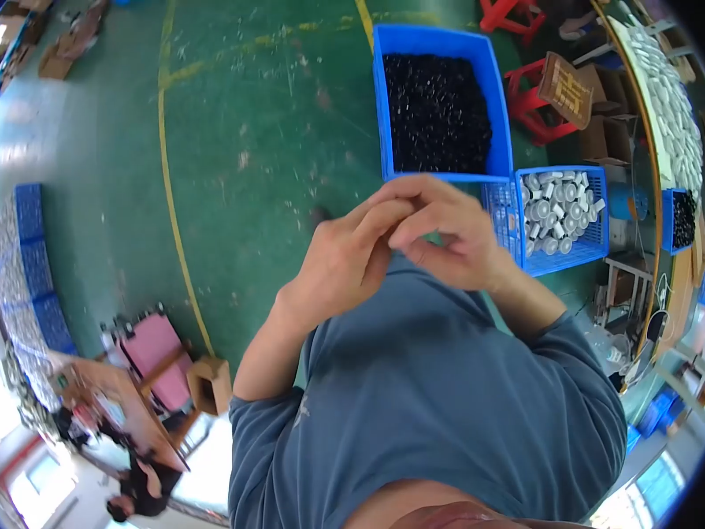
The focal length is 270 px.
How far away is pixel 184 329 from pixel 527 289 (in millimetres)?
2068

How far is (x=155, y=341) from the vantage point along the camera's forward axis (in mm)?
1665

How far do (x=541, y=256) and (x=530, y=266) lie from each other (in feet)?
0.72

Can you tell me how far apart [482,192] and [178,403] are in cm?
232.3

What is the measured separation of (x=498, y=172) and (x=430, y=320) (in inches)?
40.78

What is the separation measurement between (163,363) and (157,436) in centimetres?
53.6

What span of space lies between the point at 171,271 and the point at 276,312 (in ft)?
5.78

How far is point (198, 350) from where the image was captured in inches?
67.40

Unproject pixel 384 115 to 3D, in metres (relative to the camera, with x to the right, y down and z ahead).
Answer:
(0.135, -0.581, 0.950)

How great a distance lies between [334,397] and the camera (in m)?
0.26

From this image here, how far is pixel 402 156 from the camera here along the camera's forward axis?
1.20m

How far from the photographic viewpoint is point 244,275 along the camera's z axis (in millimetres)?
1559

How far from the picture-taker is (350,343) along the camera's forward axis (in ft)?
1.14

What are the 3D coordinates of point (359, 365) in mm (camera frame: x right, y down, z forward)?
(9, 114, 292)

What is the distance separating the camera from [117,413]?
3.129ft

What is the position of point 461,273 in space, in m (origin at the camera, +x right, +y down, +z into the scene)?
(0.092, 0.007, 0.216)

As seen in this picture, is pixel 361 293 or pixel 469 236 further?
pixel 361 293

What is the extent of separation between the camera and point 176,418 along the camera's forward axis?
1628mm

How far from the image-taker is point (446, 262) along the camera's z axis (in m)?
0.22
